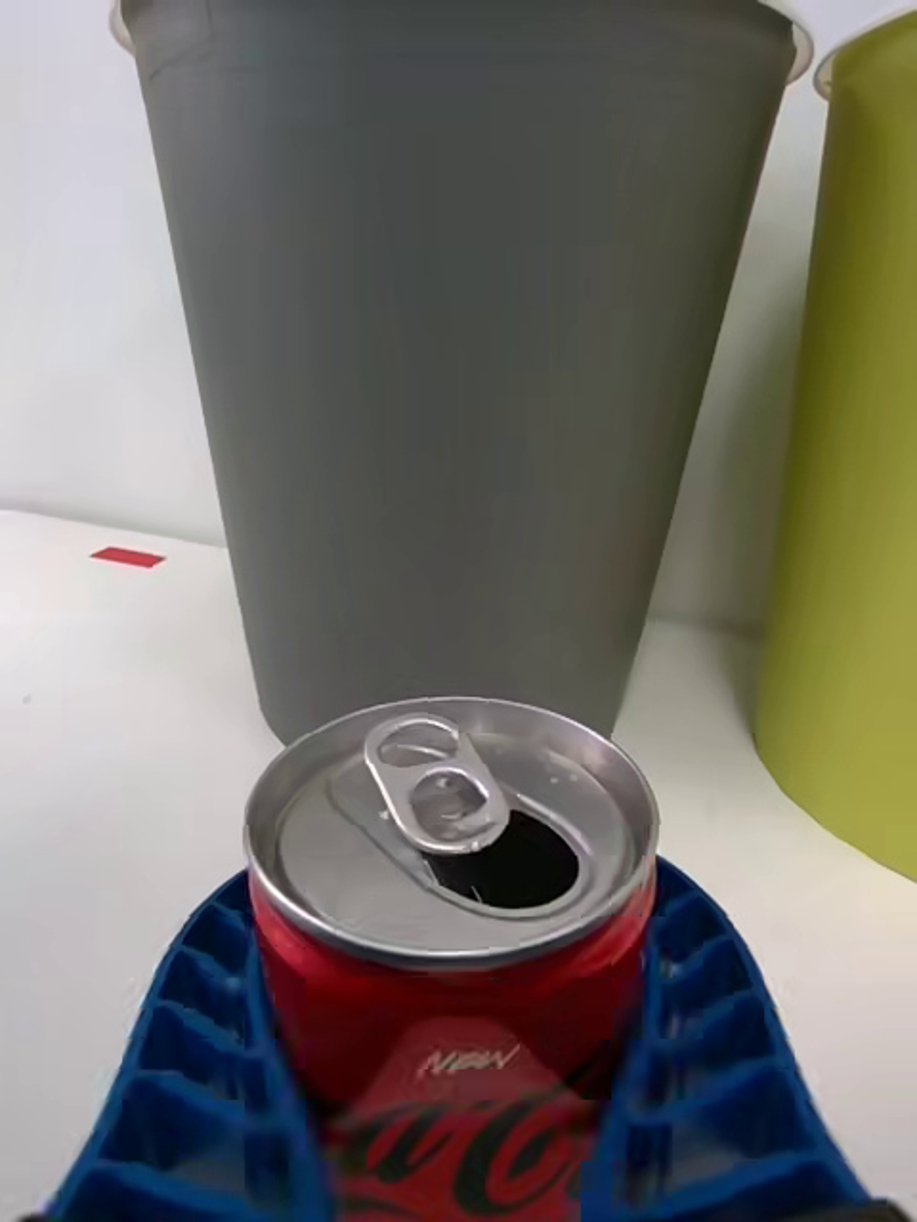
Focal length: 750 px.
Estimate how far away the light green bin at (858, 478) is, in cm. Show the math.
Real span: about 24.0 cm
Edge pixels: (834, 50), (834, 833)
Span in pixels = 833 - 50 = 783 px
Distance = focal length * real span / span in pixels = 750 * 24.0 / 783 = 23.0 cm
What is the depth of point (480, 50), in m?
0.154
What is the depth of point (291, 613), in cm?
24.6
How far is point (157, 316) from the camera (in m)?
0.430
